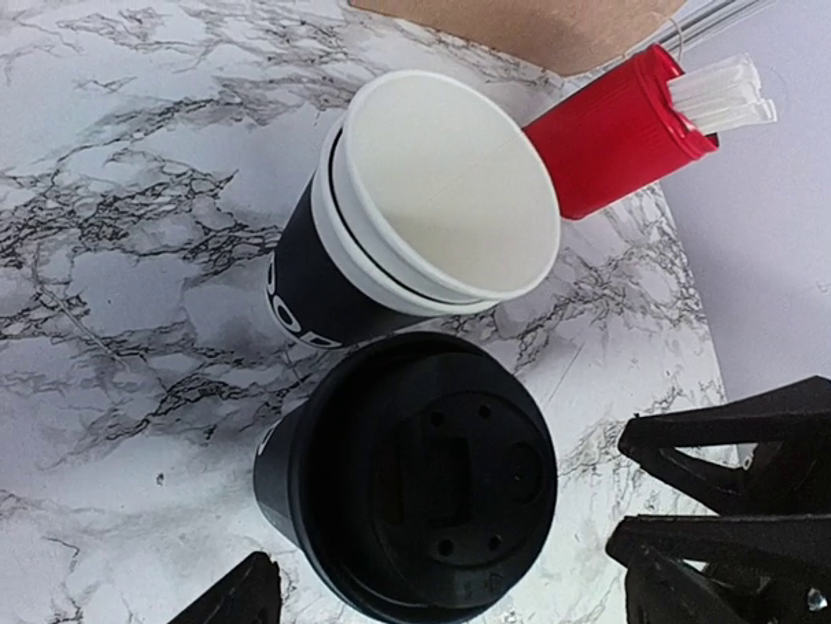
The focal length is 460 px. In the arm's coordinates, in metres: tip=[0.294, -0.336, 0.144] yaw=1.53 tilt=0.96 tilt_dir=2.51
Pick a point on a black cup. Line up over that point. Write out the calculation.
Black cup: at (409, 479)
Where the gripper would land: (413, 569)
Gap right in the picture ≈ -0.001 m
Gap up in the picture ≈ 0.023 m
Picture right, in the arm's axes = (cos(yaw), sin(yaw)) = (cos(1.53), sin(1.53)) = (0.041, 0.999)
Picture up, in the arm's axes = (-sin(yaw), cos(yaw)) = (-0.999, 0.041)
Move = gap right × picture right + gap up × picture up = -0.001 × (0.041, 0.999) + 0.023 × (-0.999, 0.041) = (-0.023, 0.000) m
New position = tip + move = (0.294, -0.336) + (-0.023, 0.000) = (0.271, -0.336) m
Distance to move = √((-0.023)² + 0.000²) = 0.023 m
Lined up already (within 0.02 m)? 0.023 ≥ 0.02, so no
